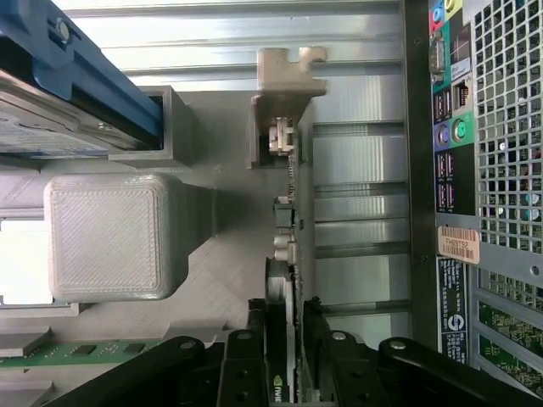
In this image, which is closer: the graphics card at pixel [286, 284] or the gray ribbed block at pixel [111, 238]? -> That's the gray ribbed block.
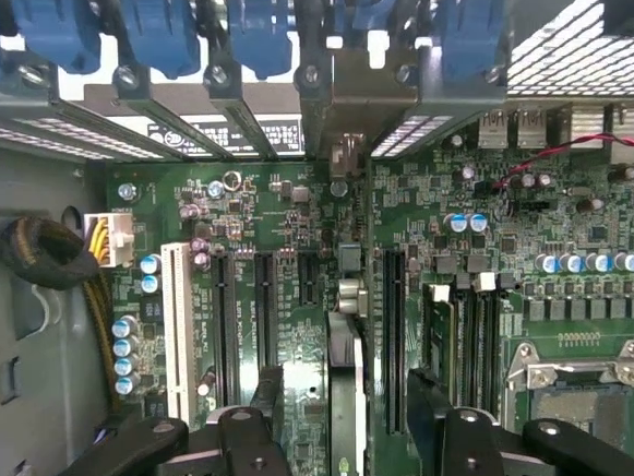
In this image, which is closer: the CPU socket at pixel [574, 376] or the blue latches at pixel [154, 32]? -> That's the blue latches.
